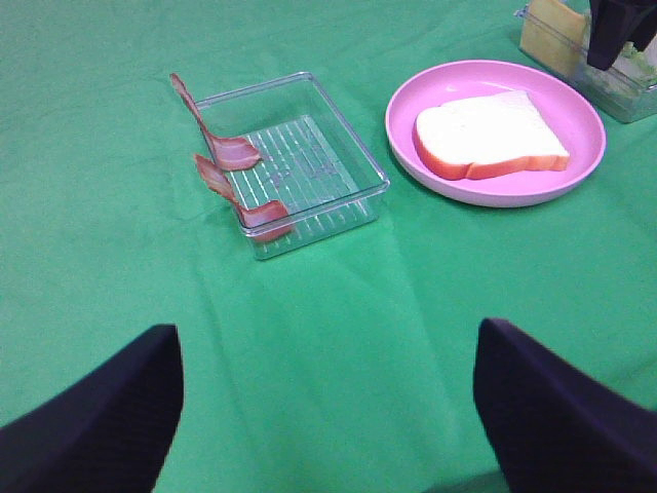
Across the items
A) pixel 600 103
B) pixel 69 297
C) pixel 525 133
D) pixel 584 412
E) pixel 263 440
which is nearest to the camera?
pixel 584 412

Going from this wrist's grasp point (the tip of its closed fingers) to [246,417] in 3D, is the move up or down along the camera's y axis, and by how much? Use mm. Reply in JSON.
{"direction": "down", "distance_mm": 104}

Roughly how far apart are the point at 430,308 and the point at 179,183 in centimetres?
27.6

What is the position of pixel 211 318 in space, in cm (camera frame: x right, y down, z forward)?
(-9.2, 7.6, 40.8)

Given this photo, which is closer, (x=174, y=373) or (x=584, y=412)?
(x=584, y=412)

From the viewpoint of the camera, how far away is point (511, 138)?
19.46 inches

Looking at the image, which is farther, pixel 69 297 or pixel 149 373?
pixel 69 297

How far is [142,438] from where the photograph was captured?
0.097 meters

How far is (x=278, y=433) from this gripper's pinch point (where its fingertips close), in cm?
25.6

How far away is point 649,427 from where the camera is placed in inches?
2.92

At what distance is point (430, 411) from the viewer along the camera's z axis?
0.355 m

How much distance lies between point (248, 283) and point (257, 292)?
0.011 metres

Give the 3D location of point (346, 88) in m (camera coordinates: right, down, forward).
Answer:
(0.024, -0.161, 0.604)

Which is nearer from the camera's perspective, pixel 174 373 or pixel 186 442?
pixel 174 373

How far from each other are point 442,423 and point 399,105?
0.327 metres

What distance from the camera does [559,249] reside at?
440 millimetres

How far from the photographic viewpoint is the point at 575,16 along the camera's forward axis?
54.6cm

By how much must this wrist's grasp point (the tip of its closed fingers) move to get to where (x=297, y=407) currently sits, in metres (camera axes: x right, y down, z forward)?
(-0.021, 0.098, 0.239)

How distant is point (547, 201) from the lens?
1.561 feet

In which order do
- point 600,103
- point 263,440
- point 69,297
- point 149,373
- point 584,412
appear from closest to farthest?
1. point 584,412
2. point 149,373
3. point 263,440
4. point 69,297
5. point 600,103

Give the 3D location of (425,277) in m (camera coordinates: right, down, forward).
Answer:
(0.083, 0.045, 0.426)

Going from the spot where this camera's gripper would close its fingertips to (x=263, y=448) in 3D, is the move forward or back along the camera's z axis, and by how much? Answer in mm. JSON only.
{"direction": "forward", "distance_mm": 222}

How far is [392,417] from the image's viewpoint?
35.2cm

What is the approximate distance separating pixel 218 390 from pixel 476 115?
1.179 ft

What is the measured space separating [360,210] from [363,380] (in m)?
0.148

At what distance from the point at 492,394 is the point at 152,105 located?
0.571 metres

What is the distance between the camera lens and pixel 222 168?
51.6 cm
